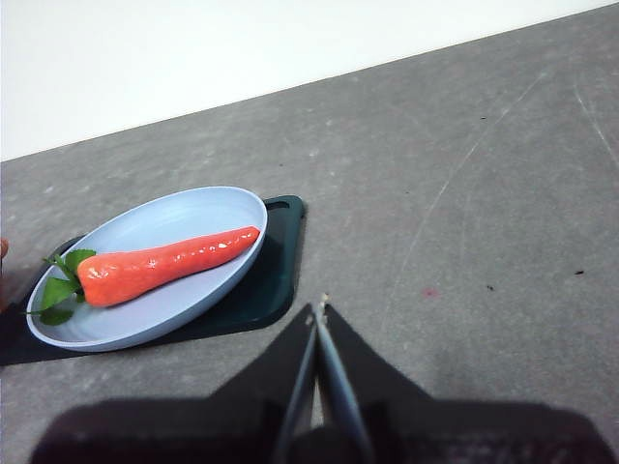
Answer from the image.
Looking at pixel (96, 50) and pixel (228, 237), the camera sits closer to pixel (228, 237).
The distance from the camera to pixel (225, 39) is 708 mm.
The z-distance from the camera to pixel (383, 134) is 498 mm.
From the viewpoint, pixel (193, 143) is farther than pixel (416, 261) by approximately 331 mm.
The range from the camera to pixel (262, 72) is 736 mm.
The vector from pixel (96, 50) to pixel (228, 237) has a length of 566 mm.
